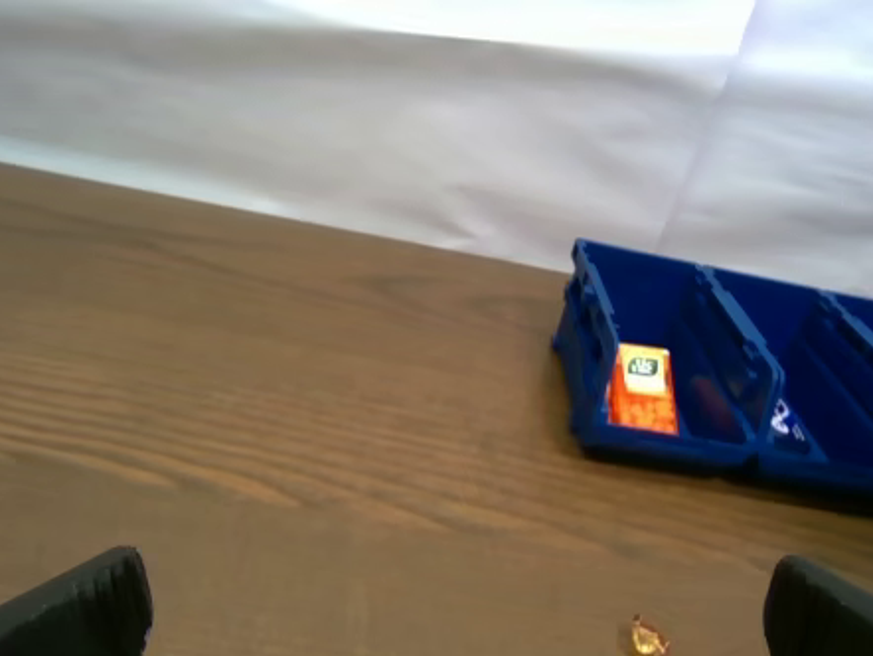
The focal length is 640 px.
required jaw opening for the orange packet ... 4 cm
